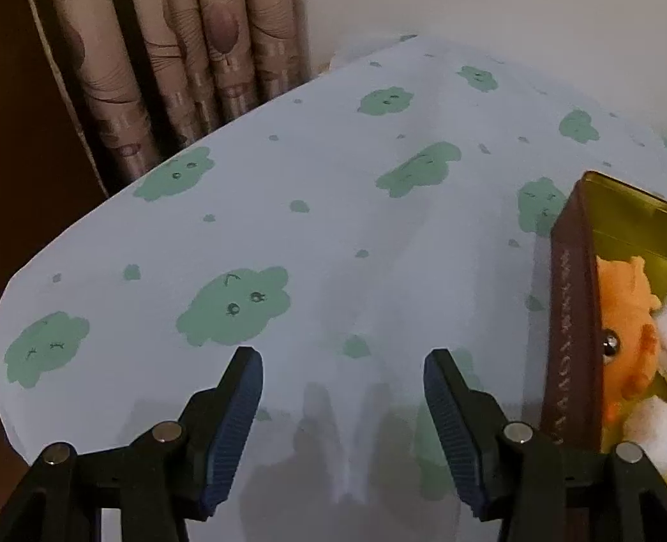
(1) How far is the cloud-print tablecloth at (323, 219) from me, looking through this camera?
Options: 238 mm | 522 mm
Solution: 238 mm
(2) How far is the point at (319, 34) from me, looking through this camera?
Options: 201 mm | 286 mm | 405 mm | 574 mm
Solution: 574 mm
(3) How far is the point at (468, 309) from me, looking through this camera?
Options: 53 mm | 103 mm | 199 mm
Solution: 199 mm
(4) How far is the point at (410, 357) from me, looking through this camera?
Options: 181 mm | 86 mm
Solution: 181 mm
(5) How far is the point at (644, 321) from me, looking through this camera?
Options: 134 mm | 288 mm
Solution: 134 mm
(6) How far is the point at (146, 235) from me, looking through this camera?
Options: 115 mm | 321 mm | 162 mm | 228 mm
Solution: 228 mm
